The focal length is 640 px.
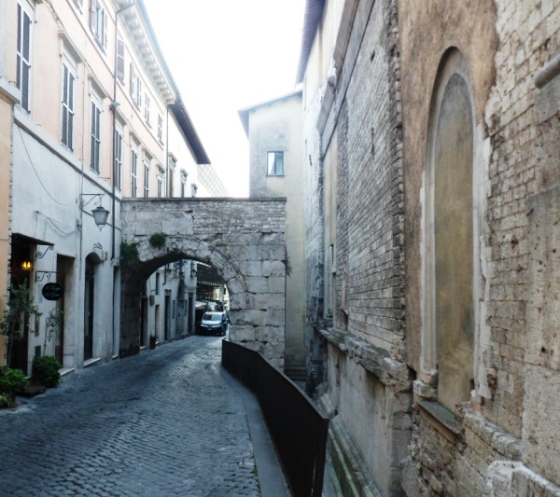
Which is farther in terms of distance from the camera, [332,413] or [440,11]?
[332,413]

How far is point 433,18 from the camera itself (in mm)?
4910

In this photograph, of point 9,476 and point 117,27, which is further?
point 117,27

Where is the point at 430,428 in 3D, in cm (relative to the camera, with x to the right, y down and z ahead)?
(119, 142, 504)

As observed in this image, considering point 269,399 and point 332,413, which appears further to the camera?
point 332,413

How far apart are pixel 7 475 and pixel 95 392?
17.5 ft

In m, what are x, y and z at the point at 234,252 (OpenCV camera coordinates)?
(-1.23, 0.10, 17.28)

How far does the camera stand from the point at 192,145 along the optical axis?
3219cm

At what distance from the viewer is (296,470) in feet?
16.9

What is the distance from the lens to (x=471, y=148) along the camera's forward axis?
4266 mm

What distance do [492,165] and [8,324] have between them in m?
7.73

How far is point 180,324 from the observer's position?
104 feet

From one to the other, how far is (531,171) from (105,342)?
47.0 feet

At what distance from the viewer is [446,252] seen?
4859 mm

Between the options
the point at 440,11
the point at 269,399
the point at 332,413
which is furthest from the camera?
the point at 332,413

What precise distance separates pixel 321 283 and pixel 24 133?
767 cm

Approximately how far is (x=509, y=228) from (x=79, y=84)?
1222 centimetres

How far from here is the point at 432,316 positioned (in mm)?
5289

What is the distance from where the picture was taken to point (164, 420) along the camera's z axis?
870 cm

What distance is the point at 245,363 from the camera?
1252 cm

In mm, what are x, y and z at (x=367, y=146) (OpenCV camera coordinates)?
(1146, -1336, 8367)

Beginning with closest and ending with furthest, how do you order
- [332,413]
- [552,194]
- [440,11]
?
1. [552,194]
2. [440,11]
3. [332,413]

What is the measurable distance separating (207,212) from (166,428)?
9.83 metres
